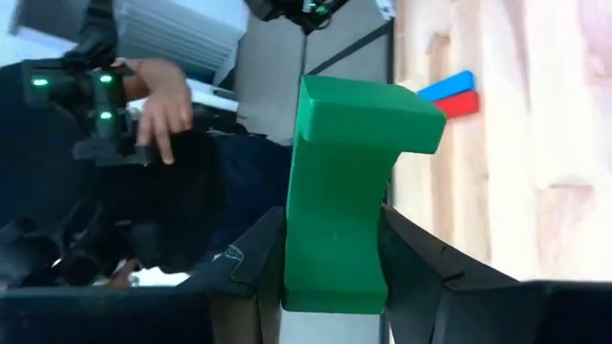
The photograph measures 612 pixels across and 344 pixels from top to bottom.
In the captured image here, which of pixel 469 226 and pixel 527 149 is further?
pixel 469 226

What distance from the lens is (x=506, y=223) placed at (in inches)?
12.81

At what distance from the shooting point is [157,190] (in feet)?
1.966

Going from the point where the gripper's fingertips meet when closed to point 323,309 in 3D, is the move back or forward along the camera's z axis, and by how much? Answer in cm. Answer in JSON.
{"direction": "back", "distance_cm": 2.7}

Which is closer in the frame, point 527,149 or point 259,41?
point 527,149

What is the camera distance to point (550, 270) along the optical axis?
28.8 centimetres

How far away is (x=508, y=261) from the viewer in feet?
1.045

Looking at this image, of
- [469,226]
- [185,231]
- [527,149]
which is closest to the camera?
[527,149]

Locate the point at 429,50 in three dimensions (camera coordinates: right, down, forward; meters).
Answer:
(0.183, -0.174, 0.451)

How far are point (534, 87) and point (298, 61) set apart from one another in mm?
2503

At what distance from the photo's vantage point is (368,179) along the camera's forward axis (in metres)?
0.077

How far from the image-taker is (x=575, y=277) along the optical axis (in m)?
0.272

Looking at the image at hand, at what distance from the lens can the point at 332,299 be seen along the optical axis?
8.2cm

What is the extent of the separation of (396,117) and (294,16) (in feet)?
2.457

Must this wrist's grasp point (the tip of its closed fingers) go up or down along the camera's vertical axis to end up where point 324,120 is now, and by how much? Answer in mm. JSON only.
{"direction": "up", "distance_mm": 28}

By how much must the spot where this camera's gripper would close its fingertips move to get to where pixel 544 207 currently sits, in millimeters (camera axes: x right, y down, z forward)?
(223, 19, 190)

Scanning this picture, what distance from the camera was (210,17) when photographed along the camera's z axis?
3.979m

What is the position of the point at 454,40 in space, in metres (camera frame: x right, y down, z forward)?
(0.203, -0.174, 0.418)

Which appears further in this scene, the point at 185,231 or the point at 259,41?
the point at 259,41

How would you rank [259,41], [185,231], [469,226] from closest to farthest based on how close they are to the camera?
[469,226], [185,231], [259,41]

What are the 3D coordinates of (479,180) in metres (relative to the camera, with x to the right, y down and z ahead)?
(0.202, 0.012, 0.357)

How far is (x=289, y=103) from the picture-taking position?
2.665 m

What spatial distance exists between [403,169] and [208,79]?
4794mm

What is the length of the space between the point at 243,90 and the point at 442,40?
3607 mm

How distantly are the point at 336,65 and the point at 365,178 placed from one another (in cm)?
221.3

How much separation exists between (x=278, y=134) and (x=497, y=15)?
241.9 cm

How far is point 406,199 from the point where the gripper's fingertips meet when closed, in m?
0.358
